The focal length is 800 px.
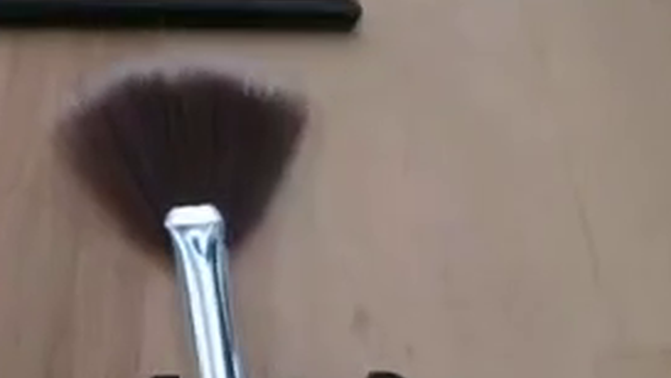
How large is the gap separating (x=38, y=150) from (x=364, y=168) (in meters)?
0.049

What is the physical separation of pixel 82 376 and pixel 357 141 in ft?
0.177

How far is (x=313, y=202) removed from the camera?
0.381 feet

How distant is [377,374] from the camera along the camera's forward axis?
103mm

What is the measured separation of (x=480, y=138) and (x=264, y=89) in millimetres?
34

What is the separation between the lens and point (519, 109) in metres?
0.131

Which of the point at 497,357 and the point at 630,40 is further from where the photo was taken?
the point at 630,40

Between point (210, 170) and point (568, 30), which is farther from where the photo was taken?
point (568, 30)

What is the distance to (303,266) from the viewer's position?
0.362ft

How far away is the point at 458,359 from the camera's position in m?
0.106

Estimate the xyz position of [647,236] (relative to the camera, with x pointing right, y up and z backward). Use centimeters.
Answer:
(4.5, -0.7, -12.4)

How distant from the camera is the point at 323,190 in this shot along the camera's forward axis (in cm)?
11.8

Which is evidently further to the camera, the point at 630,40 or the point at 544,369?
the point at 630,40

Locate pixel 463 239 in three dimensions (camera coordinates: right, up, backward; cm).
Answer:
(1.7, -0.7, -11.6)

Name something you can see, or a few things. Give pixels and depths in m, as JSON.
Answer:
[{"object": "fan brush", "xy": [205, 298], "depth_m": 0.102}]

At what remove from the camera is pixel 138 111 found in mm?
122

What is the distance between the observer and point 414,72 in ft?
0.434

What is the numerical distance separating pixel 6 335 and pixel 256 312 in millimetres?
33
